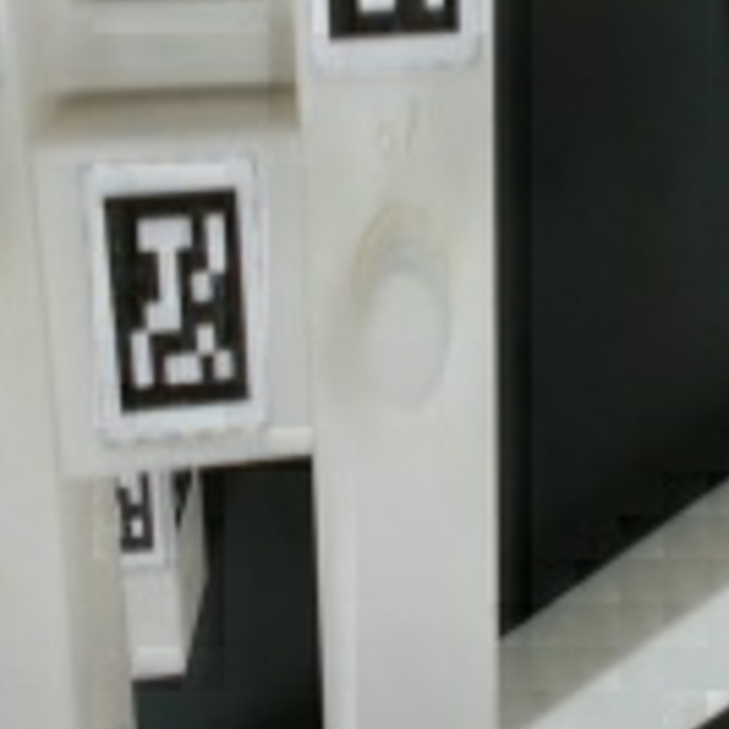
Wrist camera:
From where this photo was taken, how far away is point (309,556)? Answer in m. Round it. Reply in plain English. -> I'd say 0.26m.
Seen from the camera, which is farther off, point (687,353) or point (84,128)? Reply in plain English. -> Point (687,353), it's more distant.
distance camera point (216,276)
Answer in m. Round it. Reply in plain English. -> Estimated at 0.14m.
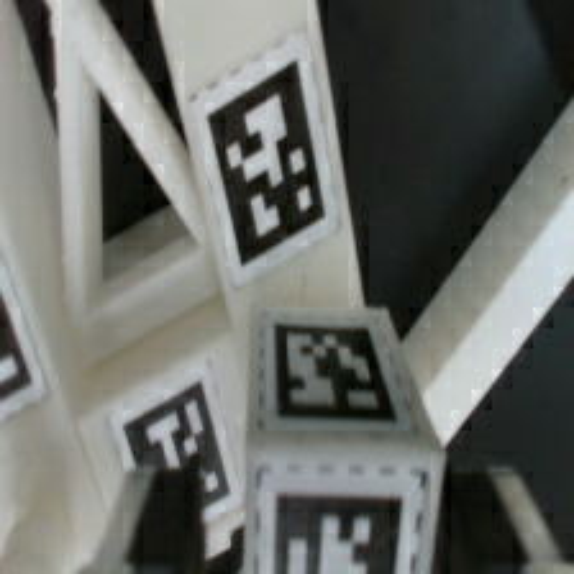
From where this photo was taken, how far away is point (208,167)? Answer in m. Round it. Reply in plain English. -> I'd say 0.09m.
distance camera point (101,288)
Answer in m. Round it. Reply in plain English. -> Estimated at 0.11m.
